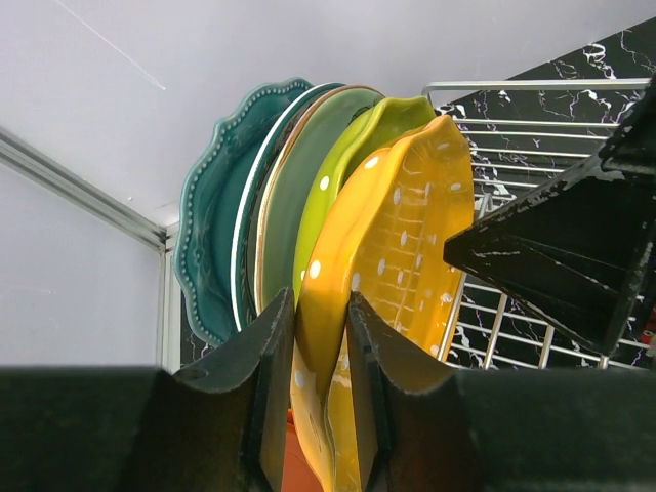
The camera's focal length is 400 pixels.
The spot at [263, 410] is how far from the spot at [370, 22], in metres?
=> roughly 0.532 m
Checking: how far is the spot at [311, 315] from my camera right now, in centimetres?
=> roughly 14.0 cm
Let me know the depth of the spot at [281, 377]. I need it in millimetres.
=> roughly 96 mm
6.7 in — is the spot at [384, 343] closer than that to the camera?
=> yes
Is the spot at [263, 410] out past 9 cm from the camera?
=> no
